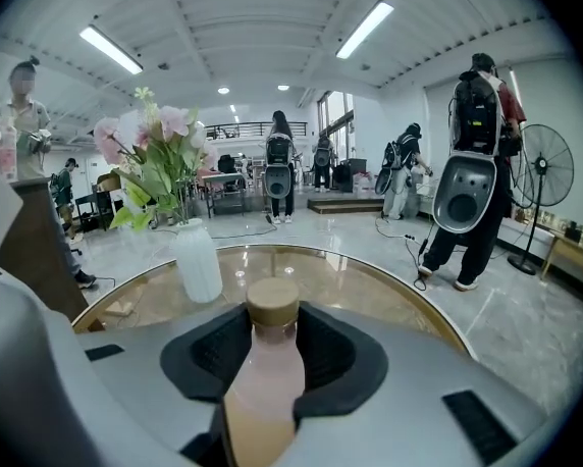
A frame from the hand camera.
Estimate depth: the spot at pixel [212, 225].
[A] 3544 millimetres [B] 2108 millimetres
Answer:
[B] 2108 millimetres
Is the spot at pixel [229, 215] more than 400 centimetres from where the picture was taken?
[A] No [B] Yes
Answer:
[A] No
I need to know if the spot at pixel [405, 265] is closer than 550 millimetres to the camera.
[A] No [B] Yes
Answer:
[A] No
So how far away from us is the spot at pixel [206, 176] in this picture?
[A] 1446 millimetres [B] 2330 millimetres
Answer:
[B] 2330 millimetres
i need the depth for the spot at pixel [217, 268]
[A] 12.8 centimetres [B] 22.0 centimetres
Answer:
[B] 22.0 centimetres
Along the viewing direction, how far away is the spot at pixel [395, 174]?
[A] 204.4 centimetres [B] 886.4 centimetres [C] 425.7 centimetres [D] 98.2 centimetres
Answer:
[A] 204.4 centimetres
